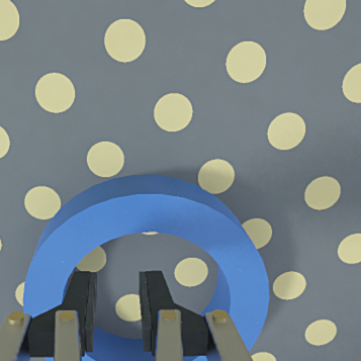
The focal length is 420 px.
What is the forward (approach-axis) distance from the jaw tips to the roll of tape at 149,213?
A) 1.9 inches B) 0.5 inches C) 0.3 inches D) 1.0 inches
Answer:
D
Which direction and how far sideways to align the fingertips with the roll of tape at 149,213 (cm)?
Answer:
1.3 centimetres to the right
